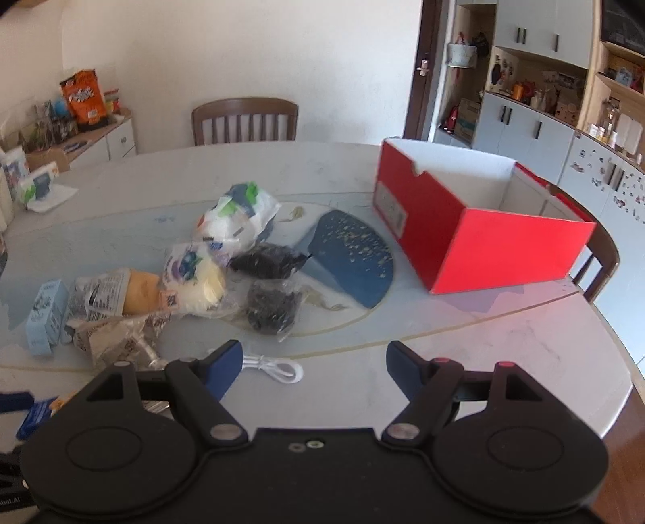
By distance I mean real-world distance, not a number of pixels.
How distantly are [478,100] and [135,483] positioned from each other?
10.236ft

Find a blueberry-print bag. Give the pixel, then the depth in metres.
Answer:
(193,277), 0.251 metres

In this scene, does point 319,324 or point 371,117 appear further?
point 371,117

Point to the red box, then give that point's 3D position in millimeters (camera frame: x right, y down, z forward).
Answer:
[476,225], at (150, -48, 252)

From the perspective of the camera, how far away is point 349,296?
303 millimetres

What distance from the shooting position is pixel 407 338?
0.267m

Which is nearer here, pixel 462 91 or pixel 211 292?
pixel 211 292

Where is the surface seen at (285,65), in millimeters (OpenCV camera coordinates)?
(-132, -898, 1043)

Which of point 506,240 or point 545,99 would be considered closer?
point 506,240

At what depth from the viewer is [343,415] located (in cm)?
20.8

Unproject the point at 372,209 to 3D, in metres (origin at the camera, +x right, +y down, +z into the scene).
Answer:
(0.085, -0.102, 0.446)

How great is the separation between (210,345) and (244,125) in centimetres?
119.9

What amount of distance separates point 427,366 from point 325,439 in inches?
2.14

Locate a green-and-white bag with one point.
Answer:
[238,213]

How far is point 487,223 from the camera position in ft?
0.823

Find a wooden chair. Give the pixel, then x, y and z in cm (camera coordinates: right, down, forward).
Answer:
(246, 120), at (-30.8, -68.0, 116.3)

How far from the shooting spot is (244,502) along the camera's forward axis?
0.124ft

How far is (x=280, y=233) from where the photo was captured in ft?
1.241

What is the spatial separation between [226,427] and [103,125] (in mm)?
1279

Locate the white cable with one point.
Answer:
[278, 367]

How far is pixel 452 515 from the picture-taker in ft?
0.109

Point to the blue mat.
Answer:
(355, 258)

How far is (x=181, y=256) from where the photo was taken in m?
0.266
